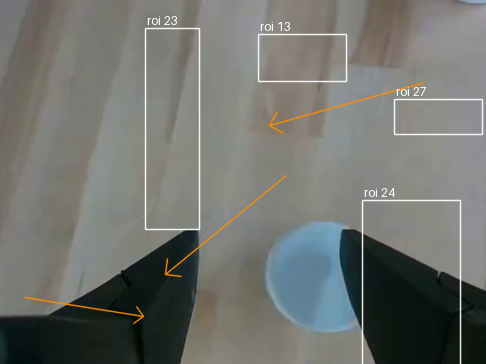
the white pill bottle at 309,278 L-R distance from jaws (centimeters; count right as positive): +1.0
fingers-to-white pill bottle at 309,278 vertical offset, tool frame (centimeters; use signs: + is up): -1.0
